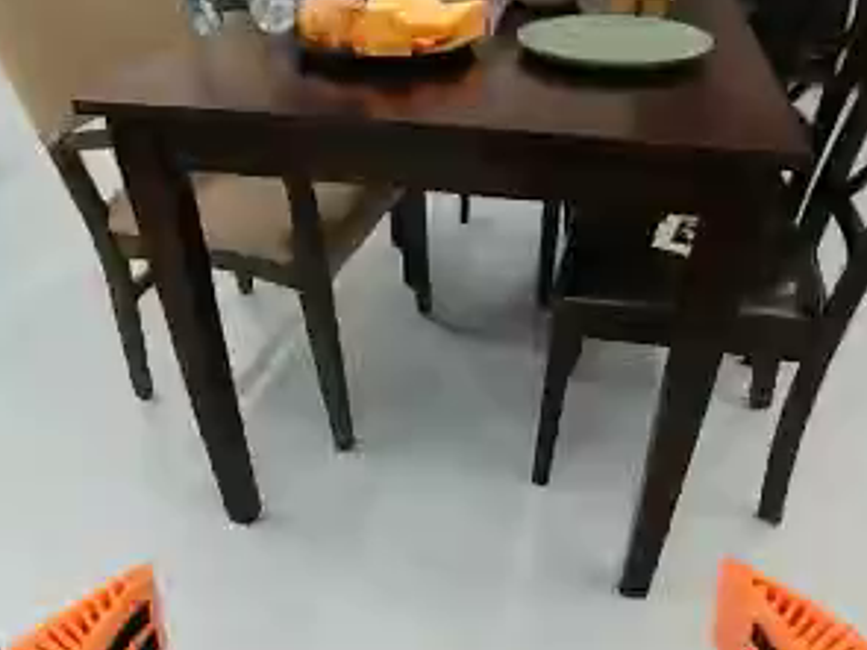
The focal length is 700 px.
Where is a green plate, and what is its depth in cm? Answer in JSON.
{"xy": [592, 42], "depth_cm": 89.7}
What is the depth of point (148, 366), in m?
1.554
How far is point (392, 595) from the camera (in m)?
1.092
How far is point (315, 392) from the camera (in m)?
1.460
